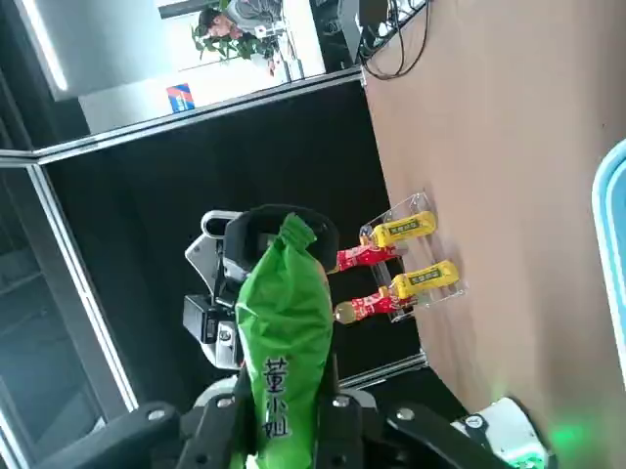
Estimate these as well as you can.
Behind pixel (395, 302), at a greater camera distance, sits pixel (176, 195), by 25 cm.
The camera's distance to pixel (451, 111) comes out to 84 cm.
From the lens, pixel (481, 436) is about 86 cm away.
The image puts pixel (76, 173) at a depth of 126 cm.
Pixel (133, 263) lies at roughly 134 cm from the camera.
